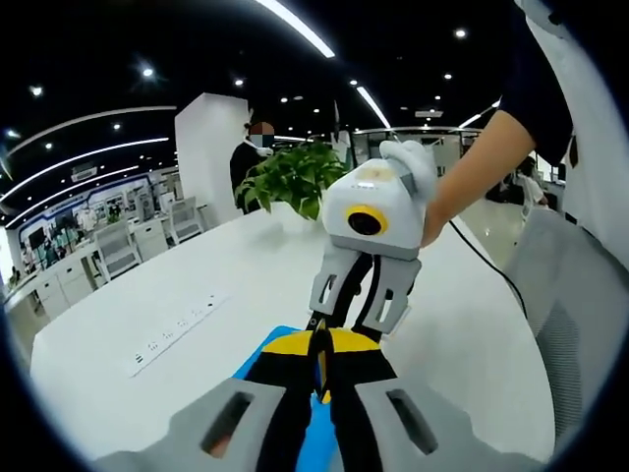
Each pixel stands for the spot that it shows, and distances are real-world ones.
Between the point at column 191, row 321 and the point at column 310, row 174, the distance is 49.5 centimeters.
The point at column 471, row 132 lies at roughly 422.2 centimeters from the camera.
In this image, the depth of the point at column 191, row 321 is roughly 32.1 centimeters.
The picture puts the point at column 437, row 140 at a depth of 470.0 centimeters.
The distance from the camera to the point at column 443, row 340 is 22.2 centimeters.
